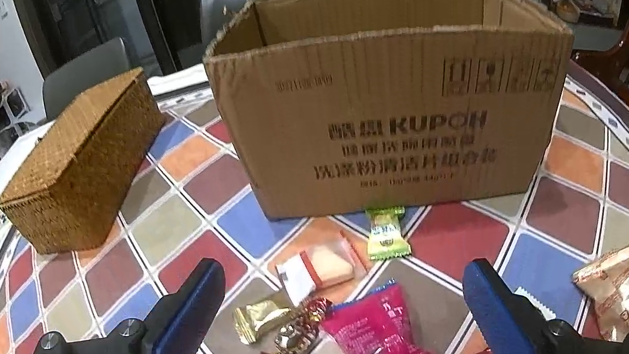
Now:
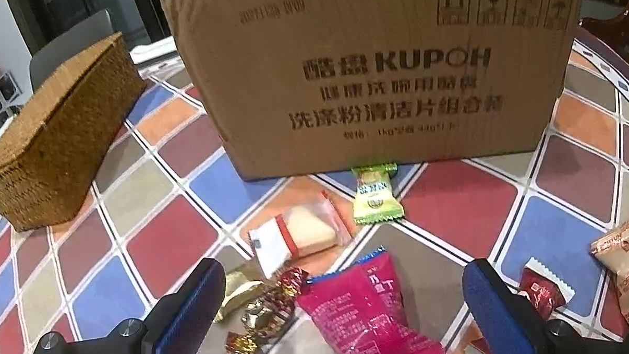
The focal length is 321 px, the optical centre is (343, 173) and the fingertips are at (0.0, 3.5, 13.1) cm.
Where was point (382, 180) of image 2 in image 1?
[392, 222]
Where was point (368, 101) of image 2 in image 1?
[382, 156]
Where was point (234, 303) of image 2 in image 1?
[266, 327]
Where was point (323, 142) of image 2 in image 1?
[341, 189]
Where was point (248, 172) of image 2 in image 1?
[273, 213]
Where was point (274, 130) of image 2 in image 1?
[300, 179]
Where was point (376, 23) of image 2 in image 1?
[391, 95]
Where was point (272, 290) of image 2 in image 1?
[300, 316]
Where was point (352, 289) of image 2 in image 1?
[369, 315]
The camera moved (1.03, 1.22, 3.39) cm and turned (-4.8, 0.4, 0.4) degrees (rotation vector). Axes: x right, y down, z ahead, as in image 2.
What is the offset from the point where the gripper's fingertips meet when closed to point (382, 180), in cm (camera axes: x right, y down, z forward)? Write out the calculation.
In image 1: (392, 222)
Lens distortion: too large to triangulate
Depth ≈ 20.4 cm
Right of the camera = (x − centre x) × depth ÷ focal length = (382 − 343) × 20.4 ÷ 321 = 2.5 cm
Down from the camera = (y − centre y) × depth ÷ focal length = (180 − 173) × 20.4 ÷ 321 = 0.4 cm
From the fingertips = (right, down, depth) − fingertips = (2.5, 0.4, 20.4) − (0.0, 3.5, 13.1) = (2.5, -3.1, 7.3) cm
Between the fingers? no
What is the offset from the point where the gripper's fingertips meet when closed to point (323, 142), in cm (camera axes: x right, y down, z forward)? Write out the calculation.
In image 1: (341, 189)
Lens distortion: small
Corrected for the turn = (341, 189) rotated by (4.8, -0.4, -0.4) degrees = (339, 162)
Disparity in y = 162 − 142 = 20 px
Pixels from centre = 162 − 173 = -11 px
Depth = (focal length × move down − pixels from centre × move ahead) ÷ disparity = (321 × 1.22 − (-11) × 3.39) ÷ 20 = (391.62 − (-37.29)) ÷ 20 = 428.91 ÷ 20 = 21.4 cm
Right of the camera = (x − centre x) × depth ÷ focal length = (323 − 343) × 21.4 ÷ 321 = -1.3 cm
Down from the camera = (y − centre y) × depth ÷ focal length = (142 − 173) × 21.4 ÷ 321 = -2.1 cm
From the fingertips = (right, down, depth) − fingertips = (-1.3, -2.1, 21.4) − (0.0, 3.5, 13.1) = (-1.3, -5.6, 8.3) cm
Between the fingers? no
